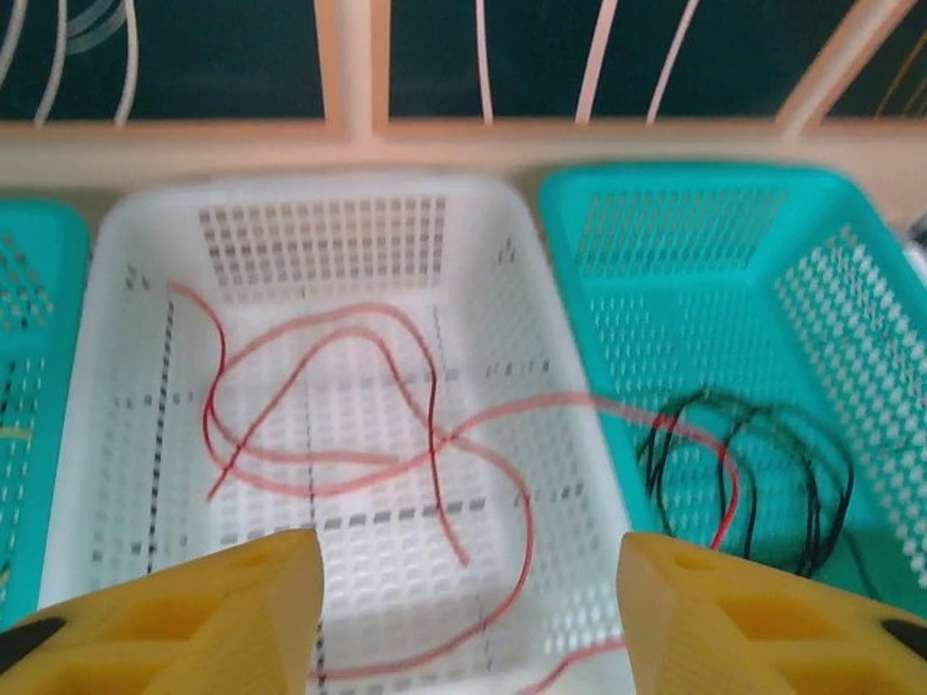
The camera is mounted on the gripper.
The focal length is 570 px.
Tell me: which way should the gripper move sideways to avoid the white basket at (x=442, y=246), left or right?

Right.

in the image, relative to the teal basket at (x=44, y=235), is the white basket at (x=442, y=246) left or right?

Right.

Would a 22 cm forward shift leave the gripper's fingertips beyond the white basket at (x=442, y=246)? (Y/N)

N.

